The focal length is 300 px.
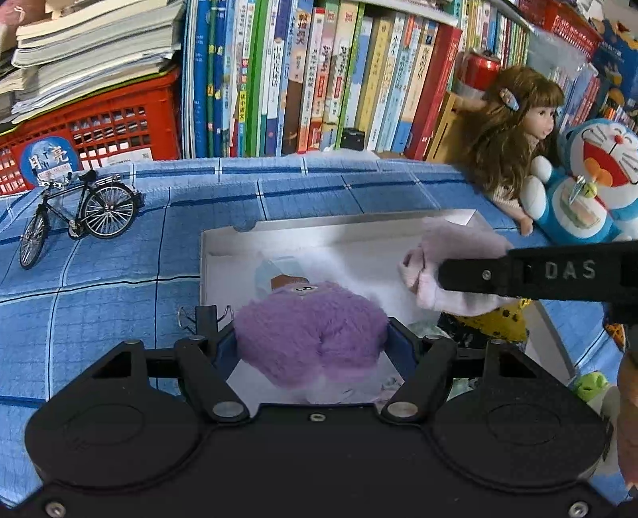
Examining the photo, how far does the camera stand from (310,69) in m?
0.328

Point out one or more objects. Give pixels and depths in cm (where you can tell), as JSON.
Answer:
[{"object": "blue checked tablecloth", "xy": [119, 287], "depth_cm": 22.3}, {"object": "long-haired doll", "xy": [514, 139], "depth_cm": 34.2}, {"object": "purple fuzzy plush", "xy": [311, 332], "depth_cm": 12.3}, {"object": "red plastic crate", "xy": [99, 123], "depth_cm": 24.7}, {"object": "miniature black bicycle", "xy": [80, 215], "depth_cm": 25.4}, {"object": "blue cat plush", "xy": [590, 187]}]

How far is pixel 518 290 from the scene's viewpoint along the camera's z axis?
98mm

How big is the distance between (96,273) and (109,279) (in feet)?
0.062

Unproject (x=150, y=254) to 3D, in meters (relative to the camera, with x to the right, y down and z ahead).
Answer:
(-0.158, 0.004, 0.253)

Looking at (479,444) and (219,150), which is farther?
(219,150)

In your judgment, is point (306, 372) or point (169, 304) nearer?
point (306, 372)

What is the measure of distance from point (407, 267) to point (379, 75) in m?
0.329

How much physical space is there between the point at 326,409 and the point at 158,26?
1.044ft

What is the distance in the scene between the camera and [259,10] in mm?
242

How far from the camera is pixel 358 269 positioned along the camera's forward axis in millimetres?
270

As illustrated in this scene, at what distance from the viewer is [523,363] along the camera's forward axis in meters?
0.070

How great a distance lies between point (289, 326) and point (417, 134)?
411 millimetres

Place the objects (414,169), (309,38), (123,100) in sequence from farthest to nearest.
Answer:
(414,169), (309,38), (123,100)

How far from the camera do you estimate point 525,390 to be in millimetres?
56

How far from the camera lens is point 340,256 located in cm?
27.7

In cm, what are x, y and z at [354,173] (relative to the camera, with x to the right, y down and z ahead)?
(5.0, -10.4, 39.0)

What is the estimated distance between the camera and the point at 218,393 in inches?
2.57
